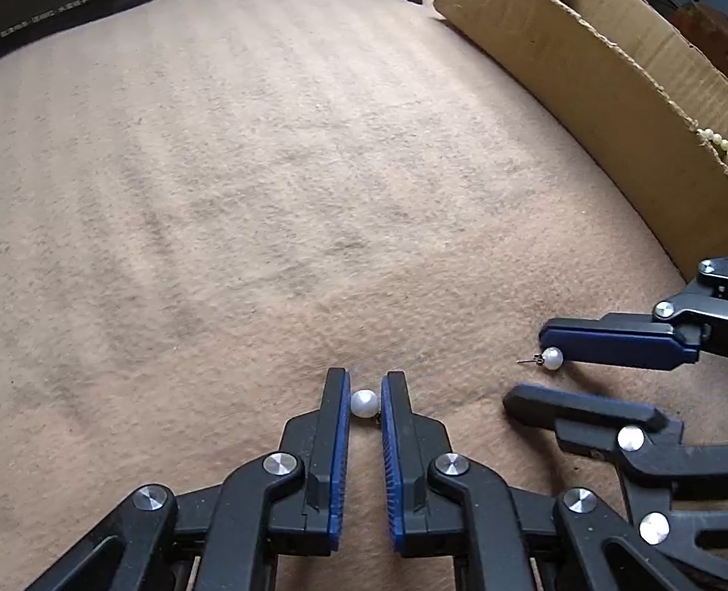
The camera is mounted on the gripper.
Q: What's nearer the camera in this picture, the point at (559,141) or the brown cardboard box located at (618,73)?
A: That would be the brown cardboard box located at (618,73).
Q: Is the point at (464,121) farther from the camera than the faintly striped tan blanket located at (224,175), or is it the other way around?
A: The point at (464,121) is further away.
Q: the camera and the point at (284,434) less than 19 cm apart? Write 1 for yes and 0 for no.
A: 1
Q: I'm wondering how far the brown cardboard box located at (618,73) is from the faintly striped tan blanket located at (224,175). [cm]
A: My estimate is 18.0 cm.
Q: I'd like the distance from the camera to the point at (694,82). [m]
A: Close to 0.221 m.
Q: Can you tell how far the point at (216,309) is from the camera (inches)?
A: Depth: 5.0 in.
